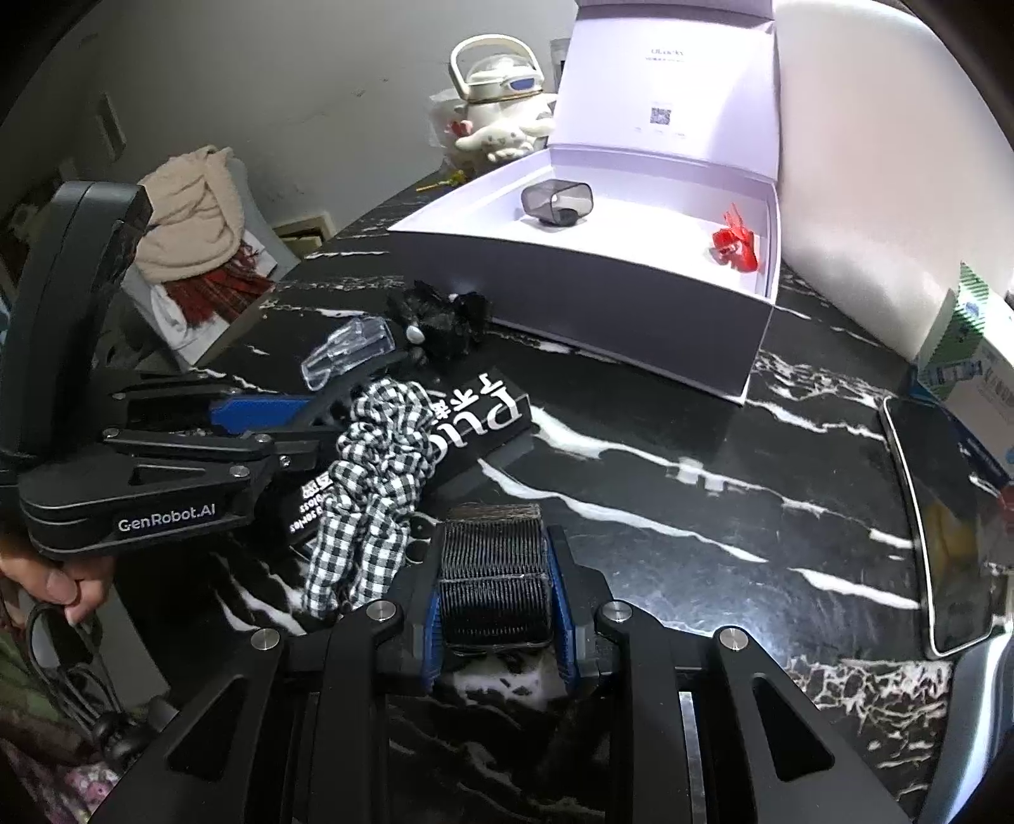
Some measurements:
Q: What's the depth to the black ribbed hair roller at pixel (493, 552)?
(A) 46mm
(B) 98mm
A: B
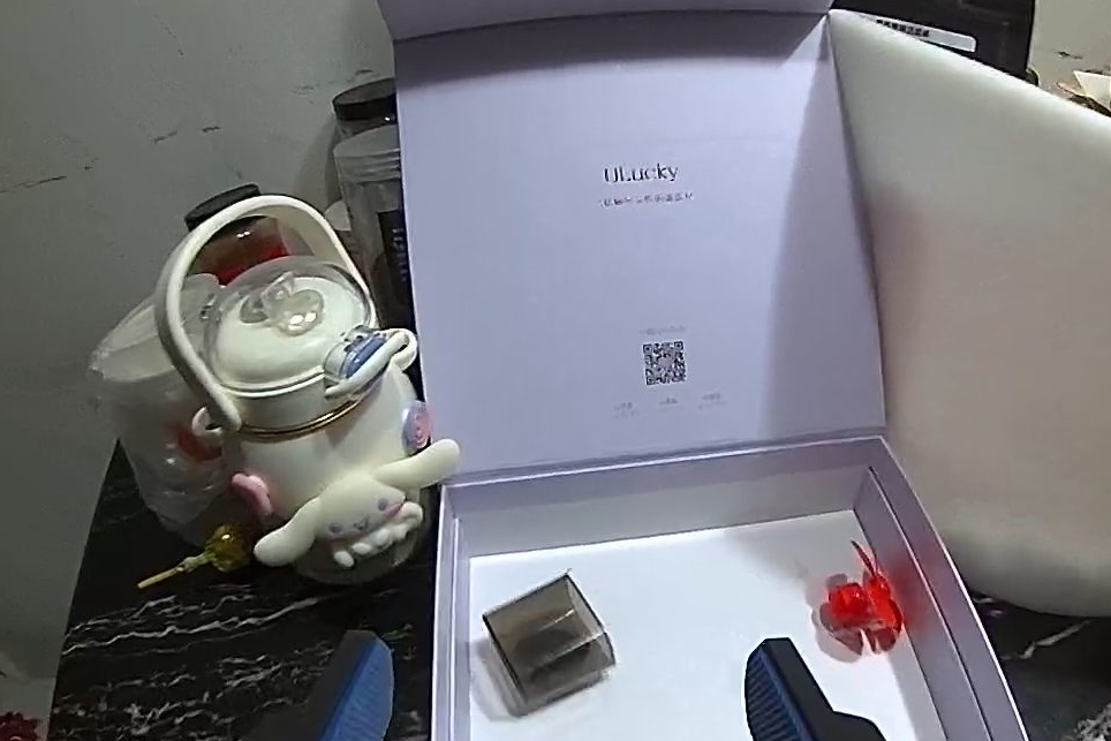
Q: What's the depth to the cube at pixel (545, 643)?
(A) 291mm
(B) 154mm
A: A
